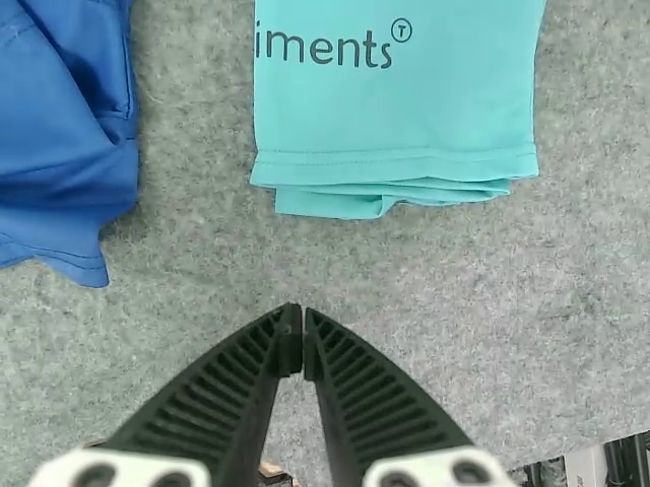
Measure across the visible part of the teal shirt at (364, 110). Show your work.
Physical size ≈ 14.8 cm
Opposite edges: (253, 110), (533, 110)
Apparent size = 533 - 253 = 280 px
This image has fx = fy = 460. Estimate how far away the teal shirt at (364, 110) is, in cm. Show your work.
Depth = focal length × physical size / apparent size = 460 × 14.8 / 280 = 24.3 cm
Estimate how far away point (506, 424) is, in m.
0.30
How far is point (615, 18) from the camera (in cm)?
26.7
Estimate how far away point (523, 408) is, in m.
0.30
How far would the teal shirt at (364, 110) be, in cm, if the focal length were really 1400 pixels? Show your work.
Depth = focal length × physical size / apparent size = 1400 × 14.8 / 280 = 74.0 cm
